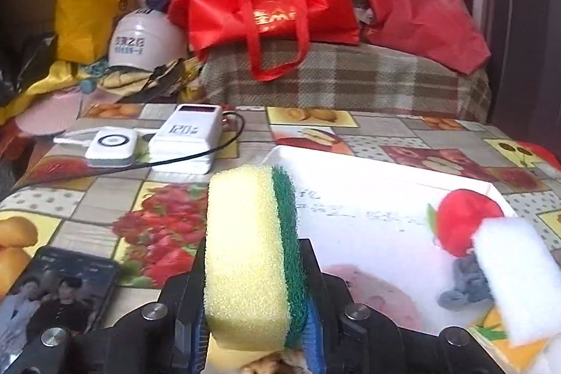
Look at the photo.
estimated 3D distance, the red fabric ball near (x=461, y=212) to the white tray near (x=361, y=212) - 100 millimeters
gripper opening for the yellow sponge near (x=246, y=286) - 23 millimeters
more distant of the white tray / the yellow sponge near (x=246, y=286) - The white tray
